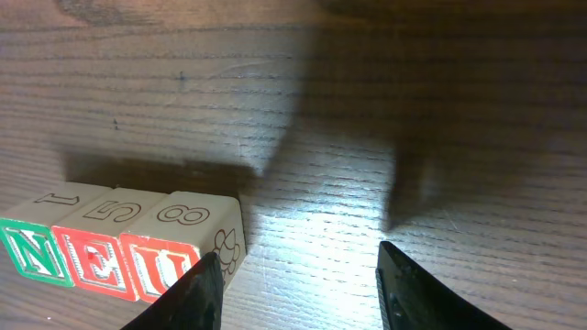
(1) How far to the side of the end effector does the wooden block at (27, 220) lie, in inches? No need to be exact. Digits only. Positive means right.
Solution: -4
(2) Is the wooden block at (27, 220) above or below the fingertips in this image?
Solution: above
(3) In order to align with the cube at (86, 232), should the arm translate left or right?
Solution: left
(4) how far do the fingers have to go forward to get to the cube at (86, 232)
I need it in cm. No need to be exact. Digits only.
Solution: 1
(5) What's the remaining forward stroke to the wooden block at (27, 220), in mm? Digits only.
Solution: 18
